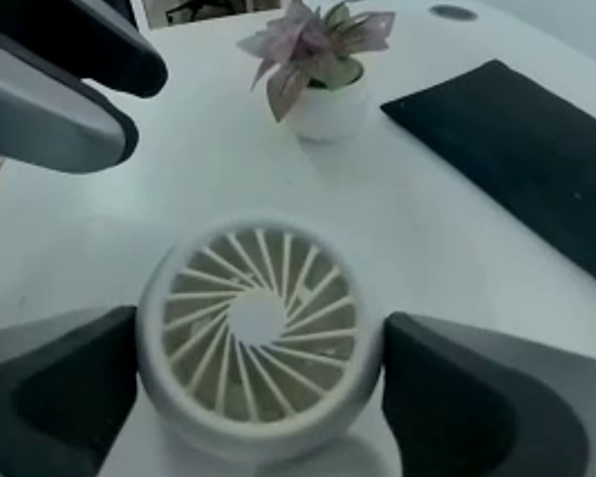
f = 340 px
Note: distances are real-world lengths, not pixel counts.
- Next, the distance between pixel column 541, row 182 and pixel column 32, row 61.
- 25.5 centimeters.
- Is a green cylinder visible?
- Nope.
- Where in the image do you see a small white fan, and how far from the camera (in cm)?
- column 261, row 334, 8.8 centimeters
